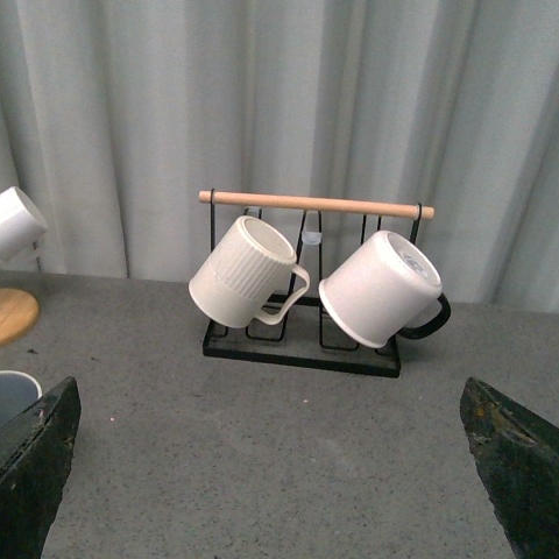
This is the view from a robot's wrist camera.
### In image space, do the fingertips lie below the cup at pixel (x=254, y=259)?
yes

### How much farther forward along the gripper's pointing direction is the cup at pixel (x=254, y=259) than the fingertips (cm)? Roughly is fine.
33

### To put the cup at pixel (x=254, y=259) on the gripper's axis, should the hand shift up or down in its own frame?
down

